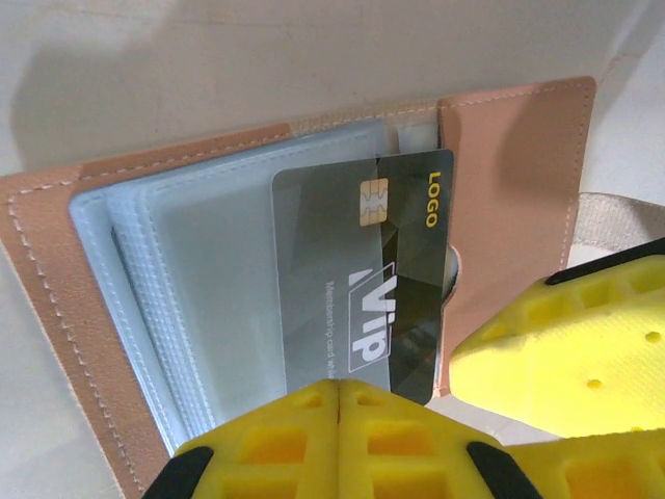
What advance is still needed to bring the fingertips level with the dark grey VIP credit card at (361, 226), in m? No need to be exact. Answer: That'd be 0.02 m.
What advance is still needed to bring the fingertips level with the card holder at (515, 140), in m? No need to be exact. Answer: That'd be 0.06 m.
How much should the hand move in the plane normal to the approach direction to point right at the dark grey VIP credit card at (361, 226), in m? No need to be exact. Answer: Move the gripper 0.01 m right and 0.03 m up.
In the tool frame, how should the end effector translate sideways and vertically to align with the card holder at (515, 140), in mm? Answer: The sideways and vertical offset from the gripper's axis to the card holder at (515, 140) is 56 mm right and 47 mm up.
